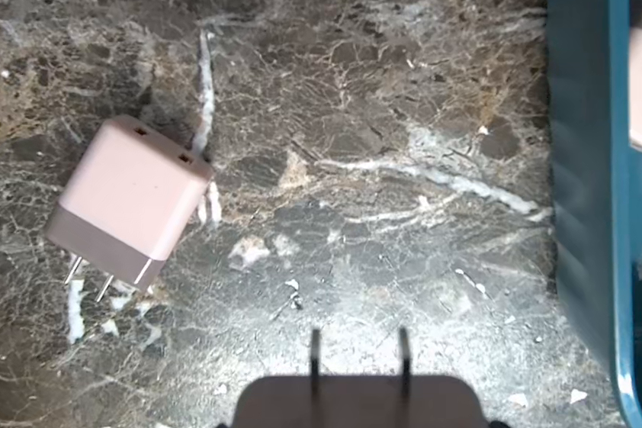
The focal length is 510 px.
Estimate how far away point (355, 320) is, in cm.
21.8
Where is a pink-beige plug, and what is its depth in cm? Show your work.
Pixel: (134, 189)
Opposite edges: (69, 181), (175, 243)
Span in the image = √((175 − 69)² + (243 − 181)²) = 123 px
Real span ≈ 4.0 cm
Depth = focal length × real span ÷ span in the image = 510 × 4.0 ÷ 123 = 16.6 cm
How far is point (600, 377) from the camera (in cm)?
23.4
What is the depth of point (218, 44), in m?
0.20
